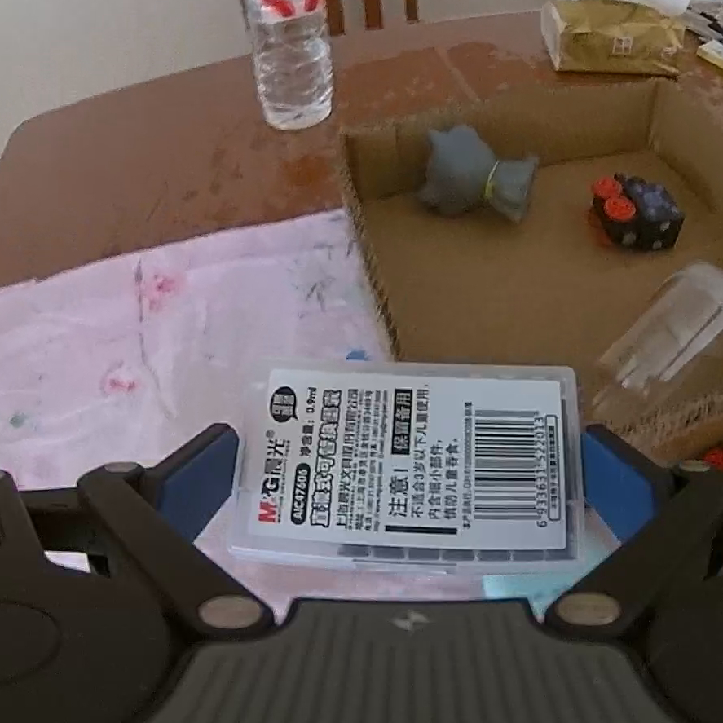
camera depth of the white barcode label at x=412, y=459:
14.1cm
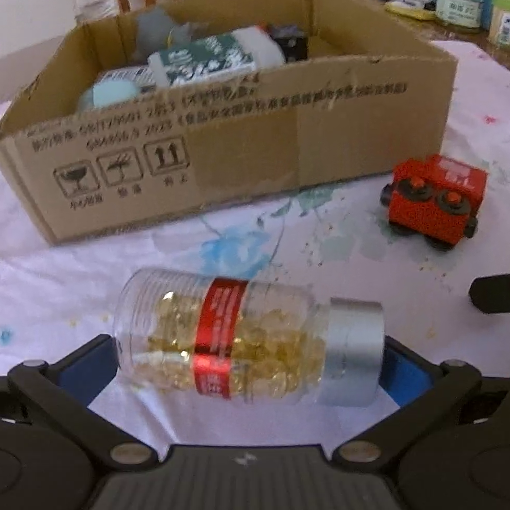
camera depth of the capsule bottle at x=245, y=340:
12.0cm
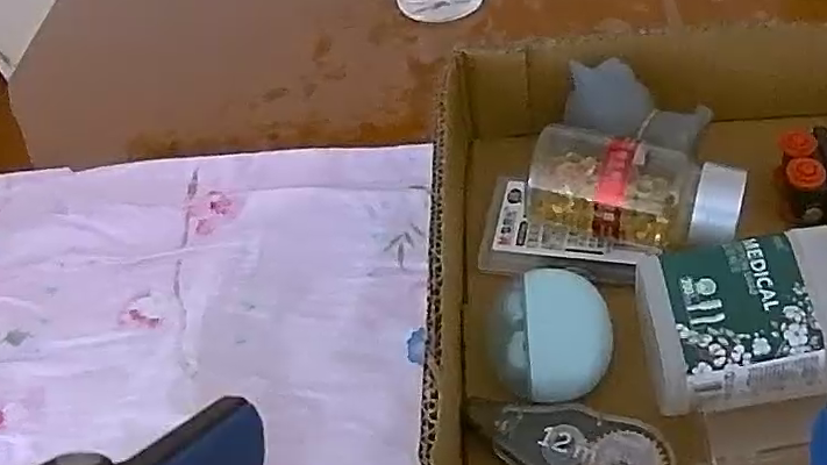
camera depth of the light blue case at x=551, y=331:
34.3cm
